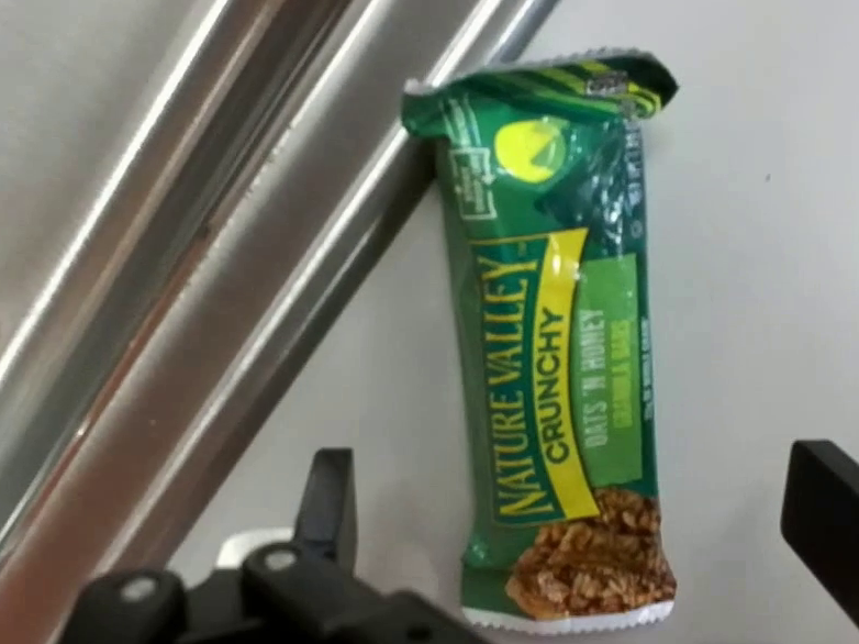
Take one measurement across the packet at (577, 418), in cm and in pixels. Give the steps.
Real span ≈ 13.3 cm
Opposite edges: (534, 65), (604, 628)
Span in the image = √((604 − 534)² + (628 − 65)²) = 567 px
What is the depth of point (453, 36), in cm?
17.4
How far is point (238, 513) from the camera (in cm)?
21.4
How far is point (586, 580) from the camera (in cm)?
19.9
